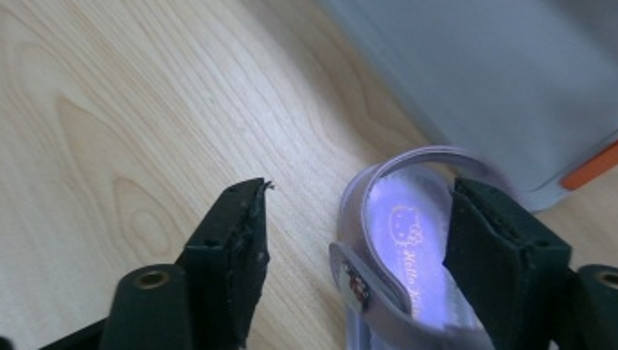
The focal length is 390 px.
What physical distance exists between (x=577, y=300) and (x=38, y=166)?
8.76 inches

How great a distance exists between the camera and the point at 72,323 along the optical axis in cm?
16.9

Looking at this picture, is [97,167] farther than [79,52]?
No

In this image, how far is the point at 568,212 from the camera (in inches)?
7.30

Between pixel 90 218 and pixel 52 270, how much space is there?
27 mm

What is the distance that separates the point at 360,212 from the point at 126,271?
0.11 meters

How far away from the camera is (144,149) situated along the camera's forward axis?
0.651ft

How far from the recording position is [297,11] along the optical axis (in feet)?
0.75

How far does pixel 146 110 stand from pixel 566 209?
21.8 cm

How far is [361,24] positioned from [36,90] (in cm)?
17.9

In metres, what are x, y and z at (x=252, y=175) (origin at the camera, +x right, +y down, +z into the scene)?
(-0.028, 0.000, 0.194)

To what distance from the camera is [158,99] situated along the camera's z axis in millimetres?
208

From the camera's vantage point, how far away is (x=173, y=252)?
180mm

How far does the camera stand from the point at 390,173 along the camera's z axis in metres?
0.18

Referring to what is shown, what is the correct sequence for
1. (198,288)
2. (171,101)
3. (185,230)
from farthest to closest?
1. (171,101)
2. (185,230)
3. (198,288)

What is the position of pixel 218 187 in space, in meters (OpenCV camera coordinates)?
(-0.044, 0.006, 0.191)

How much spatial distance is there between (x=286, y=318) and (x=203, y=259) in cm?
11.0

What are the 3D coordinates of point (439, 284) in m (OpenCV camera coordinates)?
(0.058, 0.049, 0.171)

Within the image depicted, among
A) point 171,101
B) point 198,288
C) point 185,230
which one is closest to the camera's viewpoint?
point 198,288

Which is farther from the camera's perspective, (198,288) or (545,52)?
(545,52)

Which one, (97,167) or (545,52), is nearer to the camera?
(97,167)

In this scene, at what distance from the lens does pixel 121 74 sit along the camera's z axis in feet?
0.70

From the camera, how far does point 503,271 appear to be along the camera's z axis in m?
0.07
